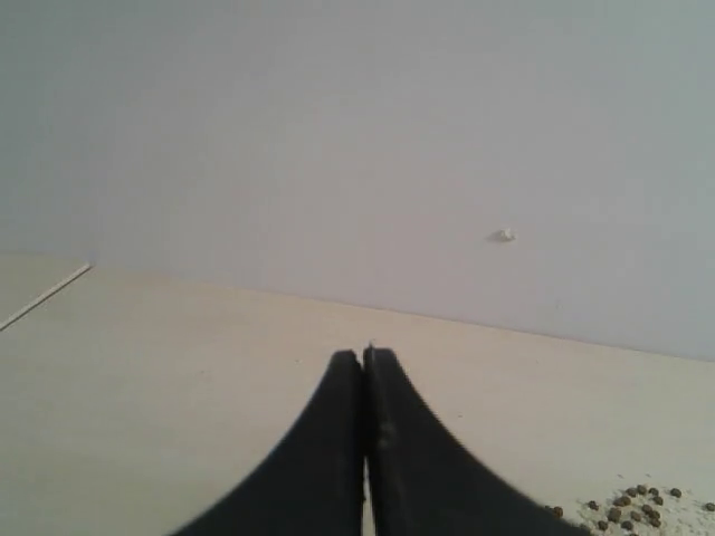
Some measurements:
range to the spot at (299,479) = 0.071 metres
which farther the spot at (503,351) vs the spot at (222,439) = the spot at (503,351)
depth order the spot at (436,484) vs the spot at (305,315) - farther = the spot at (305,315)
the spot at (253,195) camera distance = 0.655 metres
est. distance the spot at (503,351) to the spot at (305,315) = 0.243 metres
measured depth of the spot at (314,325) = 0.660 metres
